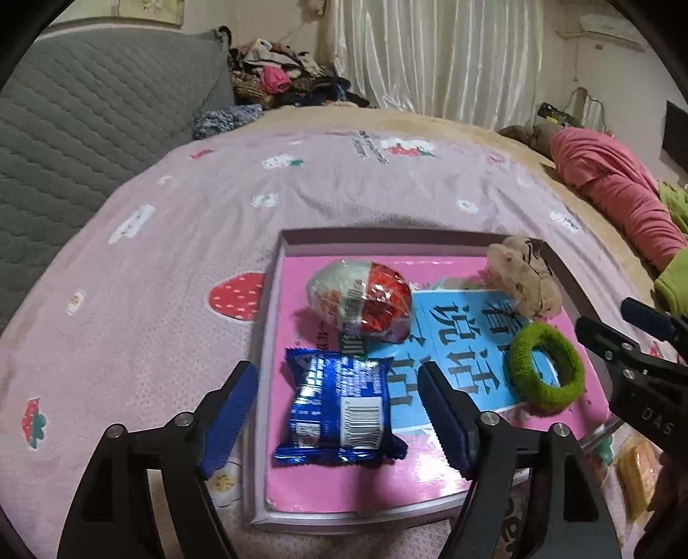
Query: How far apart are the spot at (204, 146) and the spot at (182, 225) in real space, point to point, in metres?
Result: Close to 0.406 m.
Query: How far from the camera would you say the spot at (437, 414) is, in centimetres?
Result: About 8.8 cm.
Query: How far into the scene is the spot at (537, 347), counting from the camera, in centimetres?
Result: Approximately 18.2 cm.
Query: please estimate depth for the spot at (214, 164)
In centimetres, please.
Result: It's 42.7 cm away.
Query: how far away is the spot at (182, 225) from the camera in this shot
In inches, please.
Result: Roughly 11.1 in.
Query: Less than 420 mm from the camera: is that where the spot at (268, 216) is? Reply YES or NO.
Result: YES
